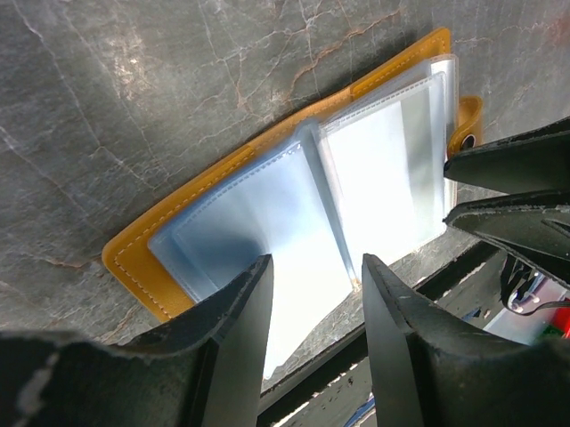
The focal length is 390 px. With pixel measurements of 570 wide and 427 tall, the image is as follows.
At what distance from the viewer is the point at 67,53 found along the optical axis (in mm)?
94

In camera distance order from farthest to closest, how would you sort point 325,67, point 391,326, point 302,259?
point 302,259, point 325,67, point 391,326

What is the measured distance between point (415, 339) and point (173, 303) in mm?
93

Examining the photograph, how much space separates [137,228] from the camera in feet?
0.396

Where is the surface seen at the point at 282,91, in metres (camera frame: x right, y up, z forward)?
(-0.001, 0.042, 0.133)

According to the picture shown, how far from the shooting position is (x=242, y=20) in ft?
0.378

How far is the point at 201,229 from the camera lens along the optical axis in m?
0.129

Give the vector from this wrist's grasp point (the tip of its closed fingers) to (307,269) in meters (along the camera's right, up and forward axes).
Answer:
(-0.002, -0.005, 0.018)

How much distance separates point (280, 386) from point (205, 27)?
18.1 cm

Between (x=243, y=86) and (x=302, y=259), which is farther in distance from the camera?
(x=302, y=259)

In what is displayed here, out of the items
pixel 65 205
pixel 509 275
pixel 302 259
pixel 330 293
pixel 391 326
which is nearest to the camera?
pixel 391 326

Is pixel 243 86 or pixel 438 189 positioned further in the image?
pixel 438 189

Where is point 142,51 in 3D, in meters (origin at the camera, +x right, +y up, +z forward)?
(-0.036, 0.042, 0.103)

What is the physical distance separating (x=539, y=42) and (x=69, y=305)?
28.8cm

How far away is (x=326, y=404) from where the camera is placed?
24.9 centimetres

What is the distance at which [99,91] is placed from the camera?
0.332 ft

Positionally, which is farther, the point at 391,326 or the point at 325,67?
the point at 325,67

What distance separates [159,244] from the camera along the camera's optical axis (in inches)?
4.87

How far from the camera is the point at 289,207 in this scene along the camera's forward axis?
14.7 centimetres

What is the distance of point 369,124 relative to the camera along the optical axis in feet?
0.493

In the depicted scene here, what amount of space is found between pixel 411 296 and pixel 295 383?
0.497 feet

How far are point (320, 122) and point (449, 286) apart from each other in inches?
8.85

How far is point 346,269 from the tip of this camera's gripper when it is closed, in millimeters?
40

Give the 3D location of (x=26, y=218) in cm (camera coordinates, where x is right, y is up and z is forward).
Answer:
(-6.5, -0.1, 10.3)

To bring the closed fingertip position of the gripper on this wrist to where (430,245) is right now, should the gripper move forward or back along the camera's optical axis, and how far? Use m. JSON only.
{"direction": "forward", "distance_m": 0.104}

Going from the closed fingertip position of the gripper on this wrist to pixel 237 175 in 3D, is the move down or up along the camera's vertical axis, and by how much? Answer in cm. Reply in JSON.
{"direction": "up", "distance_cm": 3.2}

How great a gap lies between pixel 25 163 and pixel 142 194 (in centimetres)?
3.0
